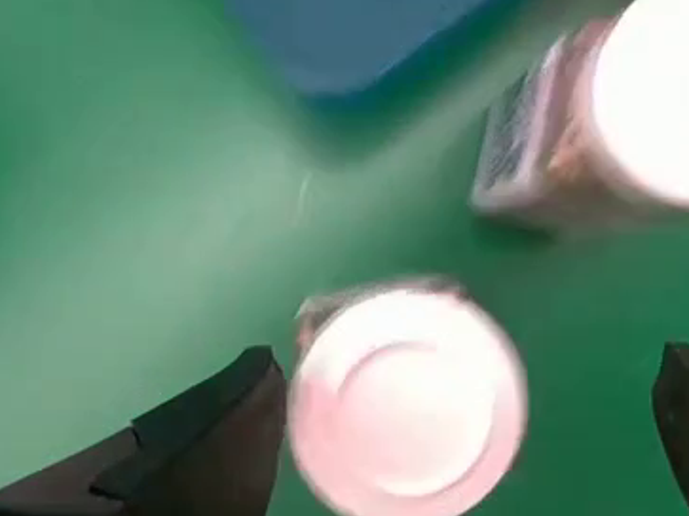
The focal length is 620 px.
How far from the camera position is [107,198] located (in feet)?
0.74

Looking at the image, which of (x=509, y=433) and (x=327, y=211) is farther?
(x=327, y=211)

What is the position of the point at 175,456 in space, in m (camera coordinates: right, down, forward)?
(-0.018, 0.022, 0.068)

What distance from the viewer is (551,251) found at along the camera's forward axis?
0.23 m

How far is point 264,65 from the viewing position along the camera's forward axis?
22.6 cm

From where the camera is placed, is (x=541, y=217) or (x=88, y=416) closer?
(x=541, y=217)

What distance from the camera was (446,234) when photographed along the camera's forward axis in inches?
8.94

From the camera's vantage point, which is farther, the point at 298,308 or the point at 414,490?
the point at 298,308

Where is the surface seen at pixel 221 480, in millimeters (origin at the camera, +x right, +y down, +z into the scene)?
(-15, 28, 79)

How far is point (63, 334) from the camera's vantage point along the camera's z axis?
225 mm

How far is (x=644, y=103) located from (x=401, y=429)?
8.1 cm

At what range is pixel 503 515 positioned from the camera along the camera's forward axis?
229 millimetres

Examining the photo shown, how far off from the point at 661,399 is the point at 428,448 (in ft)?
0.14

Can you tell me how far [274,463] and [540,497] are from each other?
16.8 cm

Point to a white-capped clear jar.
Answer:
(407, 405)

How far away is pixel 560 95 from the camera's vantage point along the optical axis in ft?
0.46

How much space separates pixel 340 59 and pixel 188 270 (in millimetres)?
93

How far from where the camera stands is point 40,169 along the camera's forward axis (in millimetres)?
225
